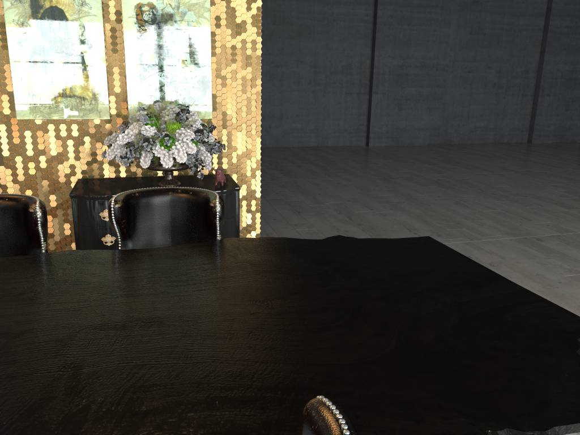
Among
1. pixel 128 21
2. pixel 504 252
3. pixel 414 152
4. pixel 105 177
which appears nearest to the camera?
pixel 128 21

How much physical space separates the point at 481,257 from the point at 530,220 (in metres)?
1.73

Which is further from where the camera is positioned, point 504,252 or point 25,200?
point 504,252

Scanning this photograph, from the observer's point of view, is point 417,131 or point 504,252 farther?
point 417,131

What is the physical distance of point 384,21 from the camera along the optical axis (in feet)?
37.8

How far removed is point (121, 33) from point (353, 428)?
407 centimetres

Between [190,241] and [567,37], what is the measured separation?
1388 cm

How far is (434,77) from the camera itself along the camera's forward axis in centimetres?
1222

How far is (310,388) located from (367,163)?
882cm

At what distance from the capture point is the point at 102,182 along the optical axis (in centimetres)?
417

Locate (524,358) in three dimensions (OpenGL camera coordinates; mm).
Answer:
(609, -378, -1303)

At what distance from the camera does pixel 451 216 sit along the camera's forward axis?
6.16m

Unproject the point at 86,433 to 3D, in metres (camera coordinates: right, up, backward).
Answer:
(-0.40, -0.44, -1.00)

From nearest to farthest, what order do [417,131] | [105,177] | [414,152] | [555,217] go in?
[105,177]
[555,217]
[414,152]
[417,131]

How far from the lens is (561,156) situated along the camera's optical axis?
11265 mm

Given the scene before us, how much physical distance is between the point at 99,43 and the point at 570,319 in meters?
3.88

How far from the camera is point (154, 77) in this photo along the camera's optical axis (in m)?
4.25

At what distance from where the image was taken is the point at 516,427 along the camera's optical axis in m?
1.04

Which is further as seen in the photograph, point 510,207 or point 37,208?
point 510,207

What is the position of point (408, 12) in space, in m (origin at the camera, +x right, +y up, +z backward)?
(2.74, 4.63, -11.62)

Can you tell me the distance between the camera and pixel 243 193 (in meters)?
4.76

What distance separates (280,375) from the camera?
121 cm

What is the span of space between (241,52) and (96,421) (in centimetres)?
385
